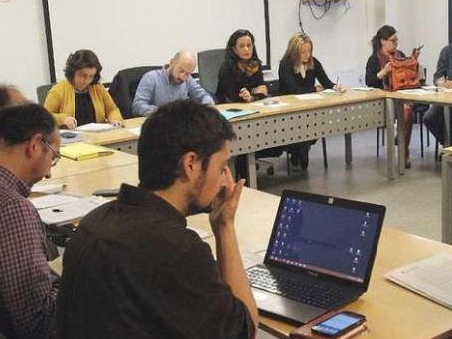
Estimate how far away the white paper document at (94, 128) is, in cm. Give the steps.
Opposite edges: (76, 128), (114, 128)
True size ≈ 22.5 cm
Size in the image = 114 − 76 = 38 px
Focal length ≈ 750 px
Distance = focal length × true size / size in the image = 750 × 22.5 / 38 = 444.1 cm
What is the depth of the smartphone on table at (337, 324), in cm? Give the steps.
Opposite edges: (316, 334), (360, 314)
True size ≈ 10.8 cm
Size in the image = √((360 − 316)² + (334 − 314)²) = 48 px
Distance = focal length × true size / size in the image = 750 × 10.8 / 48 = 168.8 cm
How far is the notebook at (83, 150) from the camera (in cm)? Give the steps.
Opposite edges: (62, 157), (111, 149)
True size ≈ 25.3 cm
Size in the image = √((111 − 62)² + (157 − 149)²) = 50 px
Distance = focal length × true size / size in the image = 750 × 25.3 / 50 = 379.5 cm
